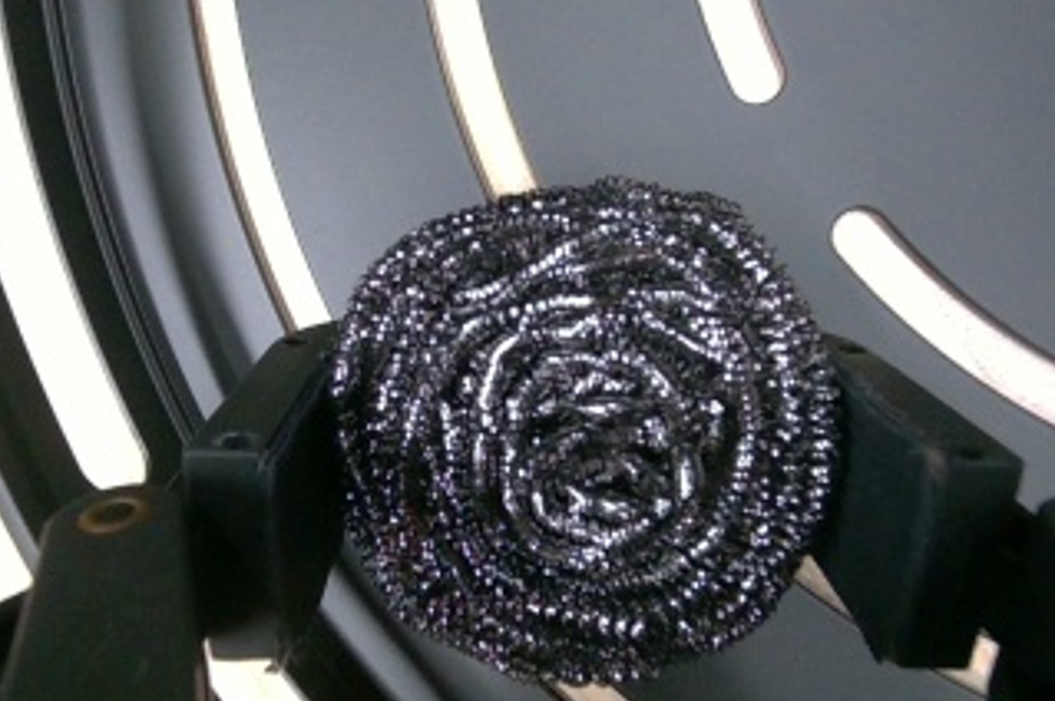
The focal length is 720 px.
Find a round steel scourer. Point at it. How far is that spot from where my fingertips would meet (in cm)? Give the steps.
Where the fingertips would meet: pixel (548, 358), depth ~ 11.2 cm
Round steel scourer: pixel (583, 378), depth ~ 6.1 cm
Ahead = object depth - fingertip depth = 6.1 - 11.2 = -5.1 cm
Right of the fingertips ~ -0.1 cm
Down from the fingertips ~ -0.1 cm
Distance = sqrt(ahead**2 + right**2 + down**2) = sqrt((-5.1)**2 + (-0.1)**2 + (-0.1)**2) = 5.1 cm
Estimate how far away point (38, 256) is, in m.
0.133
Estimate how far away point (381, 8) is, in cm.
11.8
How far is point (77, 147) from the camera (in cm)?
12.8
